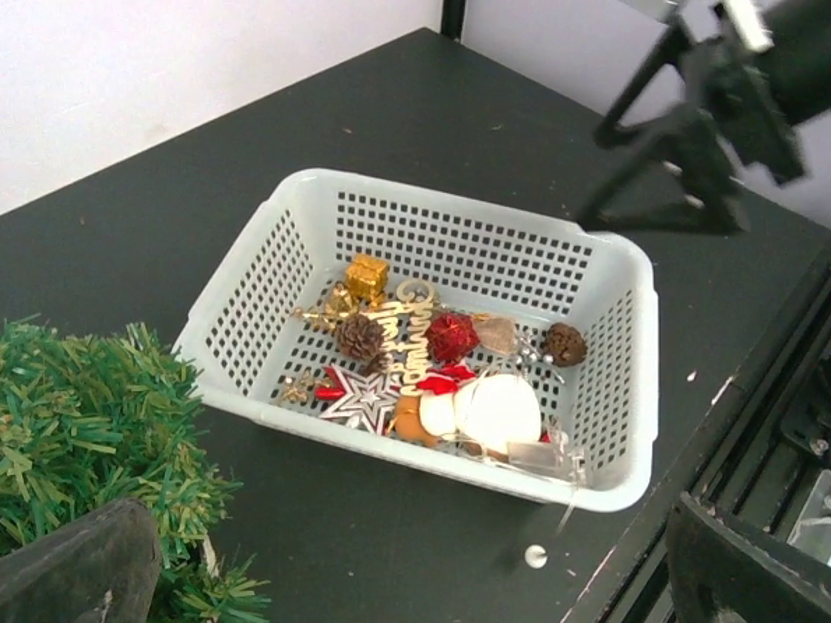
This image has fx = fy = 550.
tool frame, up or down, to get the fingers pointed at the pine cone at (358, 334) down
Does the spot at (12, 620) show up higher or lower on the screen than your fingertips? lower
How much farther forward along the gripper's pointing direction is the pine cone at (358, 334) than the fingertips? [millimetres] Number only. 374
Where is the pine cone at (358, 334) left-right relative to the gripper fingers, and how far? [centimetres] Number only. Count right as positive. -5.3
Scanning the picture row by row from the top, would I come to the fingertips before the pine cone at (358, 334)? no
